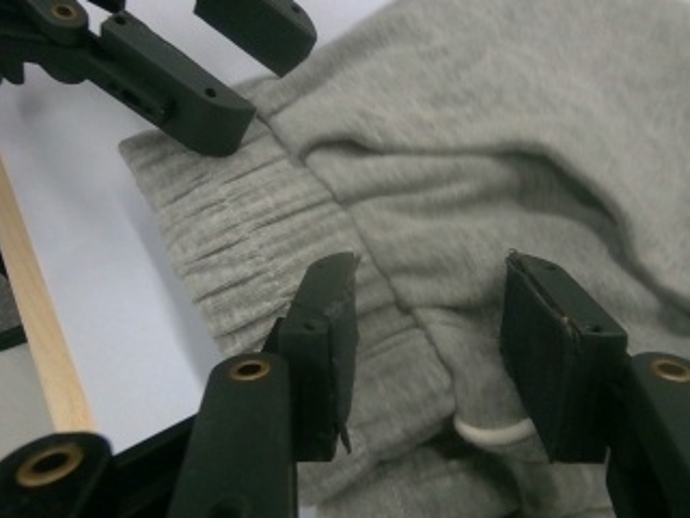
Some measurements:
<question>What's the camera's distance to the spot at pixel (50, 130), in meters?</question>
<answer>approx. 0.231 m</answer>
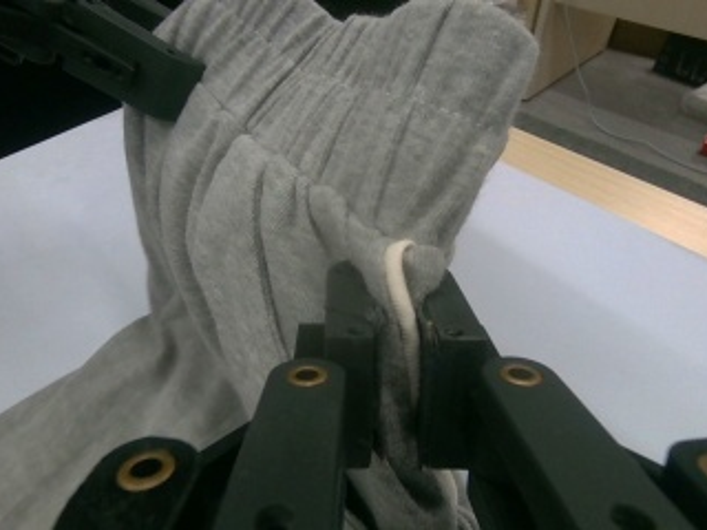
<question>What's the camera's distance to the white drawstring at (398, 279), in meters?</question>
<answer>approx. 0.095 m</answer>
